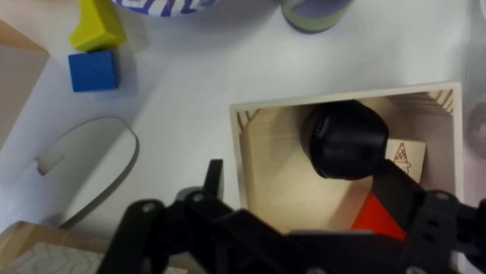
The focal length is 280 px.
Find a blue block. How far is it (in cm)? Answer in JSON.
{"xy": [93, 71], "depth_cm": 21.7}
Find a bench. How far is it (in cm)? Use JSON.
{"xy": [178, 114], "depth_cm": 23.5}
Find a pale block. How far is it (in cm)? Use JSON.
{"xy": [406, 158], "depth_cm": 19.1}
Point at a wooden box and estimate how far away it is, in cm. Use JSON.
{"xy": [279, 168], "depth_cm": 23.1}
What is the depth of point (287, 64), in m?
0.223
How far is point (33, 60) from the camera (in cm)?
22.6
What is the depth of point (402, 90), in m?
0.159
